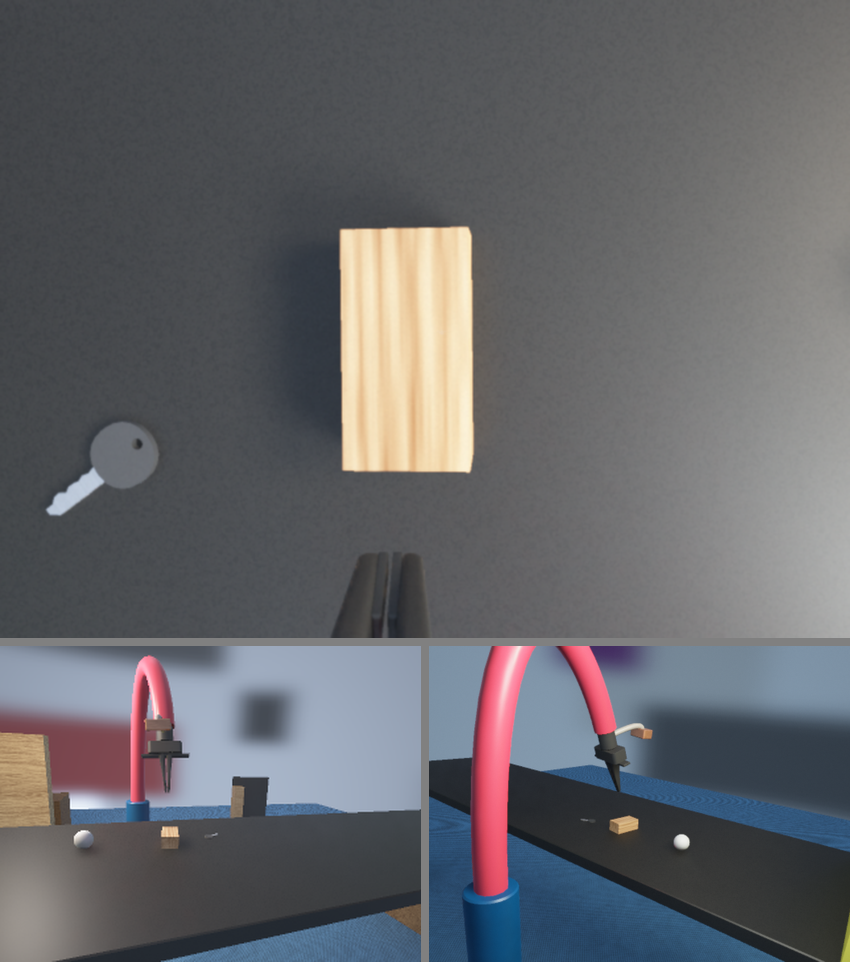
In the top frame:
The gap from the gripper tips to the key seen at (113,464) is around 16 cm.
